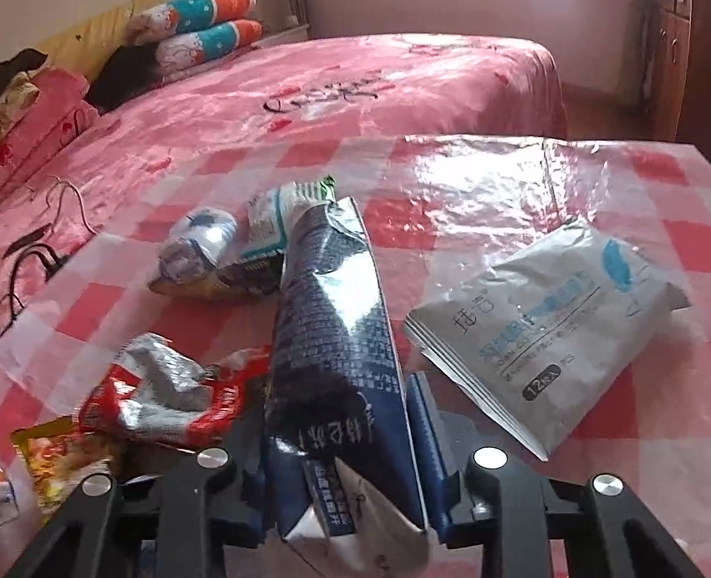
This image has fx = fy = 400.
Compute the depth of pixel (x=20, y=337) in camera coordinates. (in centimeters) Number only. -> 23.5
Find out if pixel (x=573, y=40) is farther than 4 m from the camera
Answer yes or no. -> no
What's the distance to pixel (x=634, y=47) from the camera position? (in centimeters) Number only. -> 145.5
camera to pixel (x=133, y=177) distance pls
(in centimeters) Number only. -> 73.8
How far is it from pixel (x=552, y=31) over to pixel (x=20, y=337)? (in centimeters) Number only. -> 254.2
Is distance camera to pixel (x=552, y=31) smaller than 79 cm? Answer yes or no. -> no
